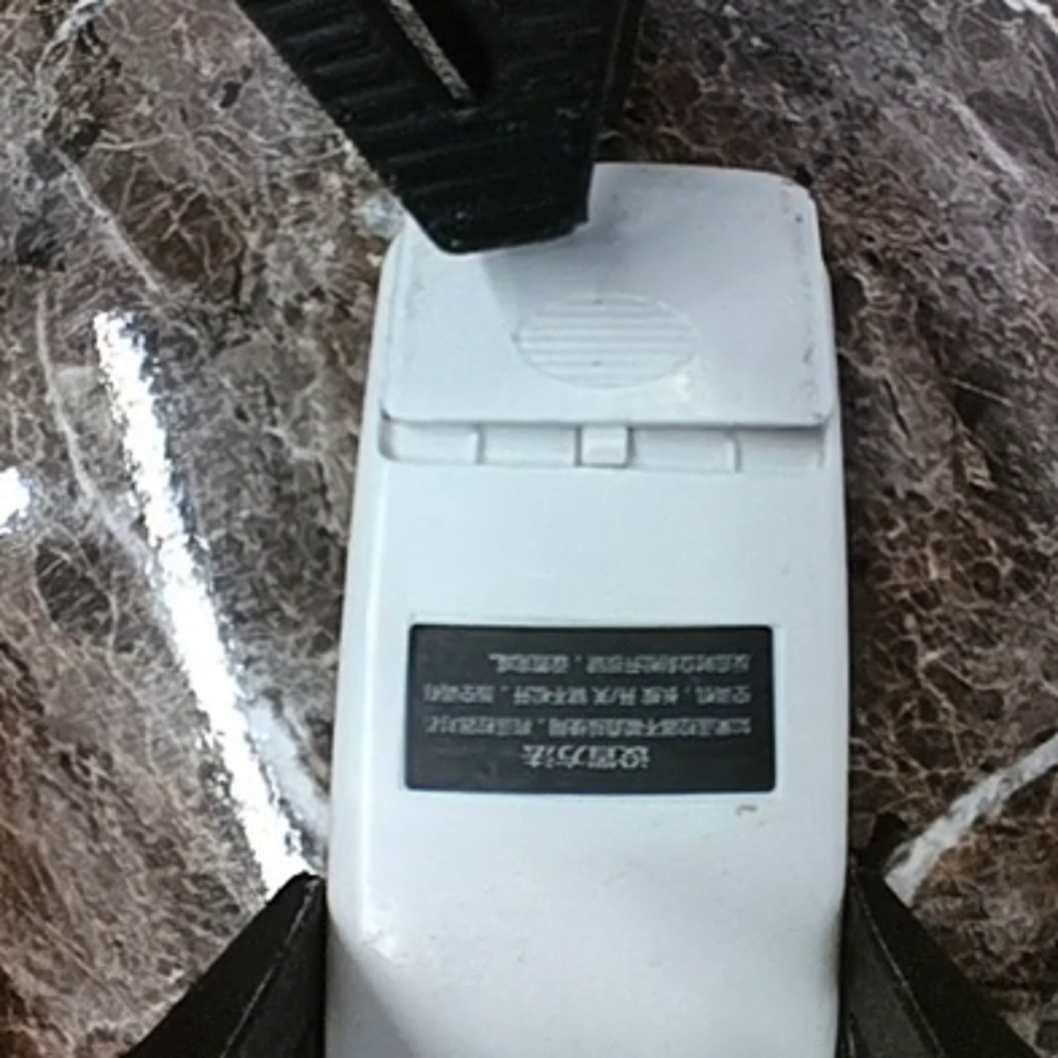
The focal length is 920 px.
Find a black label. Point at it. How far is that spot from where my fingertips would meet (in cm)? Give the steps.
Where the fingertips would meet: pixel (581, 922), depth ≈ 9.4 cm
Black label: pixel (515, 709), depth ≈ 8.9 cm
Ahead = object depth - fingertip depth = 8.9 - 9.4 = -0.5 cm
Right of the fingertips ≈ -0.7 cm
Down from the fingertips ≈ -2.7 cm
Distance = √(ahead² + right² + down²) = √((-0.5)² + (-0.7)² + (-2.7)²) = 2.8 cm
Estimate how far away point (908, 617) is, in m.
0.111
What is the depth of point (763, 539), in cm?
9.4
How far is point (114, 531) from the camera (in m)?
0.112
